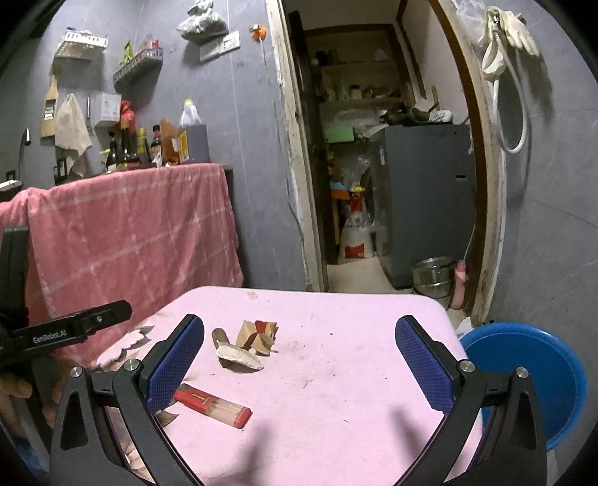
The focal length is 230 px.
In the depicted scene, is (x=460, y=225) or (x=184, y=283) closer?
(x=184, y=283)

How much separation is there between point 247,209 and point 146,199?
0.421m

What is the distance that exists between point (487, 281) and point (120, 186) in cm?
116.1

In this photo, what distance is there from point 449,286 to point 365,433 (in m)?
0.950

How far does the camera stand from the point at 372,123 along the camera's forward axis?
160.3cm

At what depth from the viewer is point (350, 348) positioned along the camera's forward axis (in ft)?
0.755

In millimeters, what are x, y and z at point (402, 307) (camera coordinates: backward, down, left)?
(-281, 78, -144)

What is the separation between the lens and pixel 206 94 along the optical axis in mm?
657

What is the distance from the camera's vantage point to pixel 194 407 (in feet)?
0.523

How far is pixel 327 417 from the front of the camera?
15.2 centimetres

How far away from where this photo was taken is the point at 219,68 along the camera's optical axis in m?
0.612

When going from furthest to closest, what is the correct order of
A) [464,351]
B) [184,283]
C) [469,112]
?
[469,112]
[184,283]
[464,351]

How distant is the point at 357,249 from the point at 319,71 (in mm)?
1587

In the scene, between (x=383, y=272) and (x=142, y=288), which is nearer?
(x=142, y=288)

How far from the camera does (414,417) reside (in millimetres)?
130

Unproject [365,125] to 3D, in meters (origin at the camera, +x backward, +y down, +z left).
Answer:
(-1.610, -1.003, -0.557)

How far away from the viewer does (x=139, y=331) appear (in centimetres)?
28.1
